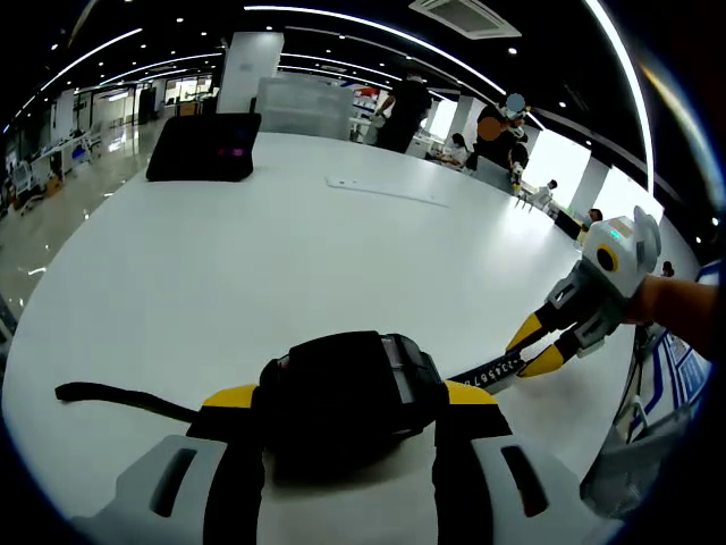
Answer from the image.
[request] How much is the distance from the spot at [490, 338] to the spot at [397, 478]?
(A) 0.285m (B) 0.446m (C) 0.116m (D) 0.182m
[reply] D
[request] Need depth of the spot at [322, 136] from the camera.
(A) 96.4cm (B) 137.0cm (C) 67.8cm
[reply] A
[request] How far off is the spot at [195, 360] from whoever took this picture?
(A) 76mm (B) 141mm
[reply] B
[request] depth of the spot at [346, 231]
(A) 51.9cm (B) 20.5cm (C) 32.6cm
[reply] C
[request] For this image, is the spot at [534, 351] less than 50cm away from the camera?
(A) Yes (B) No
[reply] A
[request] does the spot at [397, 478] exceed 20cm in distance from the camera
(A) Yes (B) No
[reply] B
